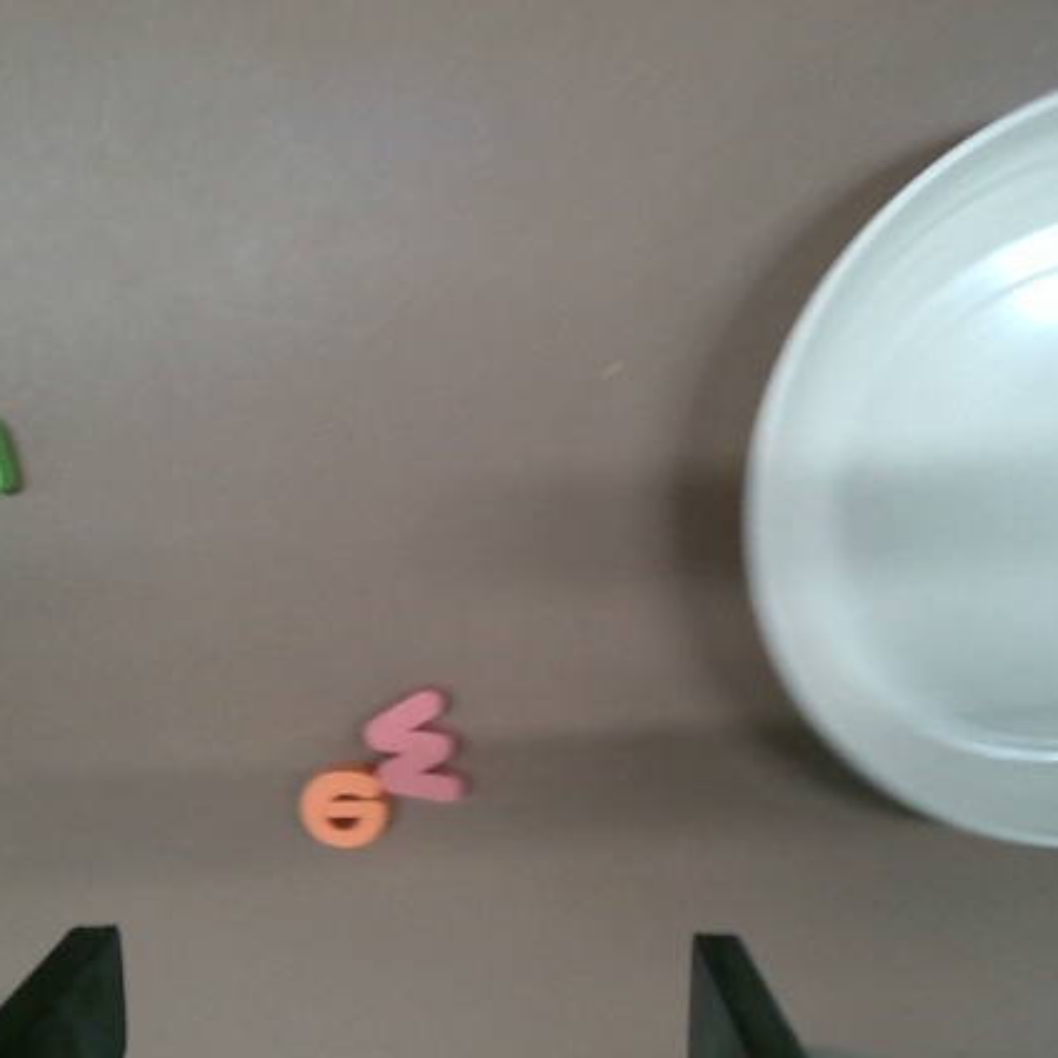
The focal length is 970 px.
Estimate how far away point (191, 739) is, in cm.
29.8
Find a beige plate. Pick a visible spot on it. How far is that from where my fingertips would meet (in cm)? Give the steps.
Where the fingertips would meet: at (415, 956), depth ~ 16.4 cm
Beige plate: at (1024, 751), depth ~ 27.9 cm
Forward = object depth - fingertip depth = 27.9 - 16.4 = 11.5 cm
Right of the fingertips ~ 16.9 cm
Down from the fingertips ~ -1.7 cm
Straight-line distance = sqrt(forward**2 + right**2 + down**2) = sqrt(11.5**2 + 16.9**2 + (-1.7)**2) = 20.5 cm
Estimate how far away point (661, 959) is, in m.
0.310
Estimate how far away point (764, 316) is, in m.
0.260
